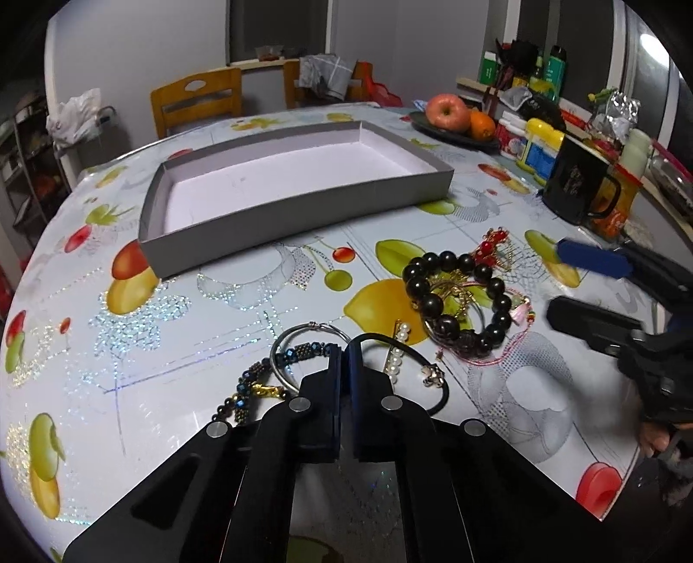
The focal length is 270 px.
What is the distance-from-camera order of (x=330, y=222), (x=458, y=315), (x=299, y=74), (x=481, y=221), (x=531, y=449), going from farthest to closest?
(x=299, y=74)
(x=481, y=221)
(x=330, y=222)
(x=458, y=315)
(x=531, y=449)

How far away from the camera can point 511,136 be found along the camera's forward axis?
402 millimetres

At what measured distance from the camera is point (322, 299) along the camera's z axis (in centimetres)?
16.9

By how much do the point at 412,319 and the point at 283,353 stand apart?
0.080 m

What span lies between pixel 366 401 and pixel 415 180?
20.6 cm

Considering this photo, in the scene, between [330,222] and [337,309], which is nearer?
[337,309]

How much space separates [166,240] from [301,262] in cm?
10.1

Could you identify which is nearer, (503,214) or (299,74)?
(503,214)

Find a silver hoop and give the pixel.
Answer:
(282,347)

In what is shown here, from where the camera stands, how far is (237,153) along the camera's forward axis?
29.6cm

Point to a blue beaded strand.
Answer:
(303, 349)

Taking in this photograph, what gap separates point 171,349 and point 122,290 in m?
0.087

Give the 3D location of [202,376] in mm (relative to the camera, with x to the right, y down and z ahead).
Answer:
(-81, 51, 127)

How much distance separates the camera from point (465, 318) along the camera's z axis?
16.4cm

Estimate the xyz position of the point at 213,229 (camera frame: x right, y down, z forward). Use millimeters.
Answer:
(-92, -39, 165)

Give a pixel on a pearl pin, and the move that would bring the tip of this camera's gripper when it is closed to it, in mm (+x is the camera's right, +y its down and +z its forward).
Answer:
(396, 351), offset (28, 2, 14)

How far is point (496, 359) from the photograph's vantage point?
0.471ft

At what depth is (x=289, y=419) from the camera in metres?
0.072

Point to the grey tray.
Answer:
[303, 208]

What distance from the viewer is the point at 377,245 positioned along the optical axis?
209mm

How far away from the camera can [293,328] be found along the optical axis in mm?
153

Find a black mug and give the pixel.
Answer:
[576,186]
